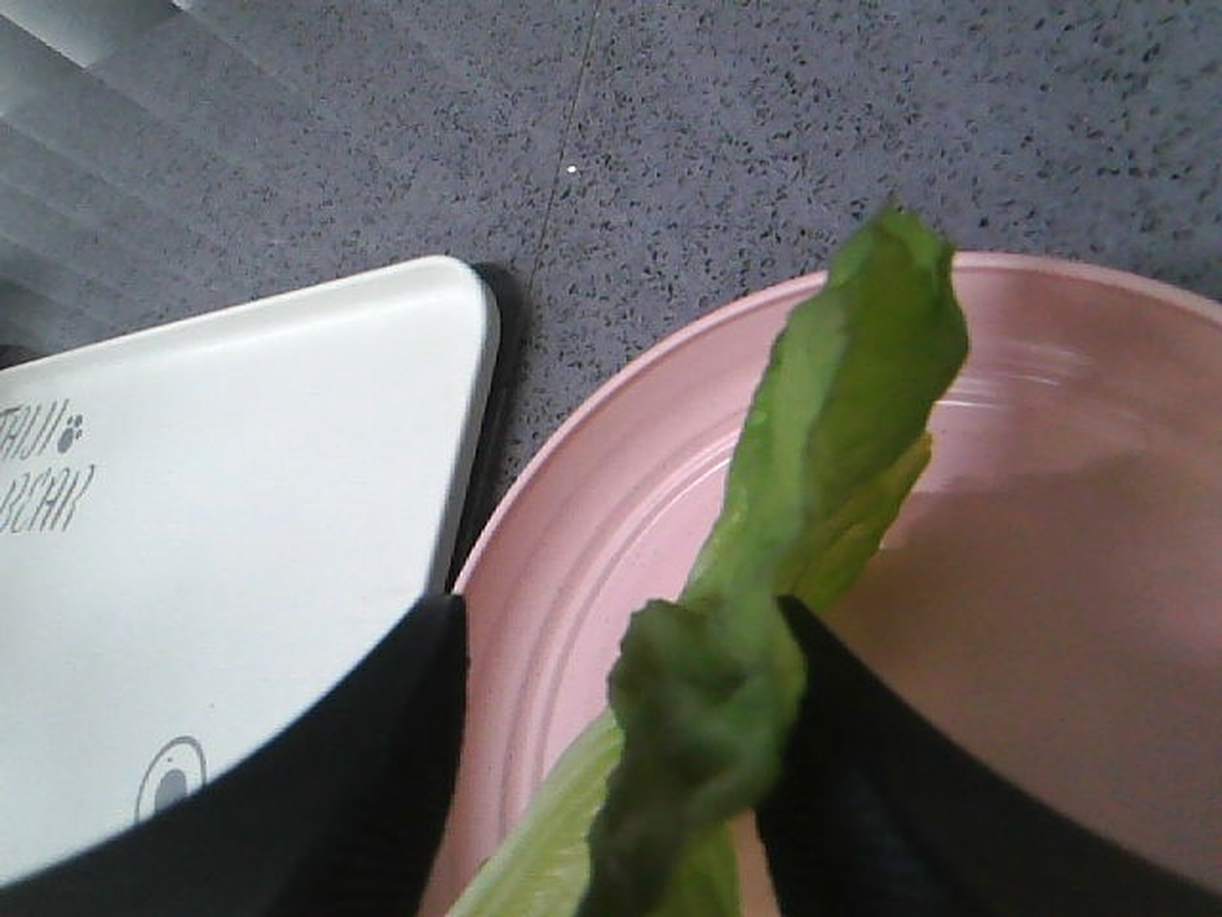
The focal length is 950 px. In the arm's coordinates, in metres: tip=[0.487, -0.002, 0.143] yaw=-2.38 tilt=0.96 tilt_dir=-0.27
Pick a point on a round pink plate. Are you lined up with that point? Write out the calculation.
Round pink plate: at (1037, 602)
Spot straight below the gripper: (611, 668)
Gap right in the image ≈ 0.036 m
Gap up in the image ≈ 0.020 m
Image right, in the arm's axes = (cos(yaw), sin(yaw)) = (cos(-2.38), sin(-2.38)) = (-0.724, -0.690)
Image up, in the arm's axes = (-sin(yaw), cos(yaw)) = (0.690, -0.724)
Move = gap right × image right + gap up × image up = 0.036 × (-0.724, -0.690) + 0.020 × (0.690, -0.724) = (-0.012, -0.039) m
Target = tip + move = (0.487, -0.002) + (-0.012, -0.039) = (0.475, -0.041) m
Distance to move = √((-0.012)² + (-0.039)²) = 0.041 m
Lined up (within 0.02 m)? 0.041 ≥ 0.02, so no
